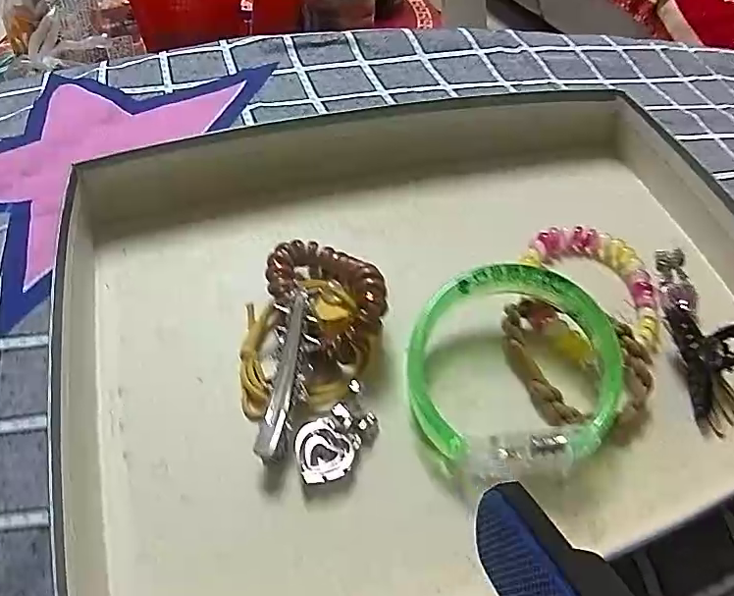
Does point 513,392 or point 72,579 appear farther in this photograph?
point 513,392

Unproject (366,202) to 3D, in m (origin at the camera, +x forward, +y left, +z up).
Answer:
(0.273, 0.000, 0.043)

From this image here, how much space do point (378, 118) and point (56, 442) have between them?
19.7 cm

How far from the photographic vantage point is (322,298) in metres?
0.21

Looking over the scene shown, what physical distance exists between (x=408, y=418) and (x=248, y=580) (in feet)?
0.24

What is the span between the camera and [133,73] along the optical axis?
1.176 feet

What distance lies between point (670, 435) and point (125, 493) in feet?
0.63

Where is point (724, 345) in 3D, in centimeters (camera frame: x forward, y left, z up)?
(20.8, -14.3, -1.7)

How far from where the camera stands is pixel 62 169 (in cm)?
29.7

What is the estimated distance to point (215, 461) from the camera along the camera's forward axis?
18.5 cm

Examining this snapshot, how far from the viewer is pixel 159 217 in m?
0.26

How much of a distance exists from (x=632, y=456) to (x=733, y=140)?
0.910ft

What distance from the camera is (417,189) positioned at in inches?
11.05

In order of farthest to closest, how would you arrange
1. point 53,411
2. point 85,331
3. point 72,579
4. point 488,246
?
point 488,246
point 85,331
point 53,411
point 72,579

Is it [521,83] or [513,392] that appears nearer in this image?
[513,392]

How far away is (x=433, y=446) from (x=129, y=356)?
114 millimetres

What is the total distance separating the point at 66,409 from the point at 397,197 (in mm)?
172

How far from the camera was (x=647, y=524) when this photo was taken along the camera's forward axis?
177mm

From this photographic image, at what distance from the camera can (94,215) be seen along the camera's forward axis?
0.25 metres

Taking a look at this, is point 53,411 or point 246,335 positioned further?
point 246,335

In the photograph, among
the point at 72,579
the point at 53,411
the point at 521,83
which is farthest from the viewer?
the point at 521,83

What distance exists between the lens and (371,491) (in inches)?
7.15

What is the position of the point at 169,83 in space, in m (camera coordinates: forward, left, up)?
(0.354, 0.121, 0.138)
